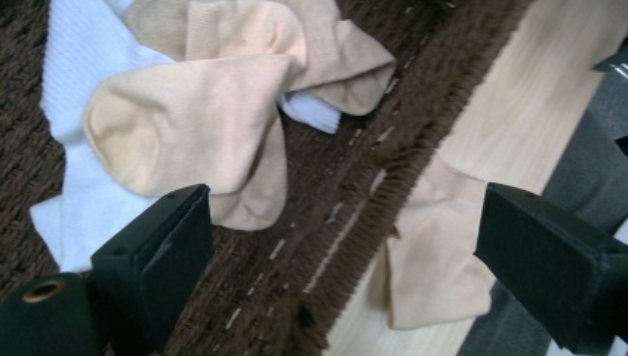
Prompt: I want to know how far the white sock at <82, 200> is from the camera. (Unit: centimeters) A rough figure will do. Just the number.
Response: 19

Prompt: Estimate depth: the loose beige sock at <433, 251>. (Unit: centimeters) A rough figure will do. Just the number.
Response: 24

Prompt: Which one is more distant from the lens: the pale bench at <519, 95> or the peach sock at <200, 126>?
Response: pale bench

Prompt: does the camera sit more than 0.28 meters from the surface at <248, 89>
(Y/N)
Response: N

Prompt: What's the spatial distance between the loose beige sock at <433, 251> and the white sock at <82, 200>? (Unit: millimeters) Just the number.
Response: 239

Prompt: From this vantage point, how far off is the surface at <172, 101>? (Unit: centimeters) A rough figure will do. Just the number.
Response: 18

